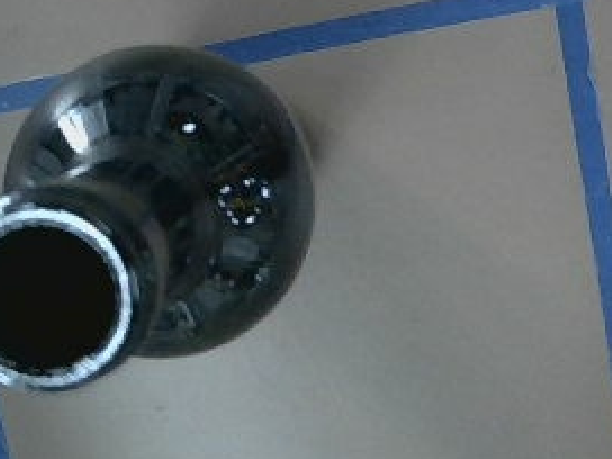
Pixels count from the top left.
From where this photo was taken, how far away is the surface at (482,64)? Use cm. approximately 38.0cm
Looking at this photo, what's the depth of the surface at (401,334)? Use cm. approximately 39.5cm
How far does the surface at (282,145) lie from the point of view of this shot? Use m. approximately 0.240m
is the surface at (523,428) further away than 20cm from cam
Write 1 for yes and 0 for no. 1
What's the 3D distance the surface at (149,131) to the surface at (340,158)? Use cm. approximately 17.1cm
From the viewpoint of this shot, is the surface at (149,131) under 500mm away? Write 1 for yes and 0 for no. 1
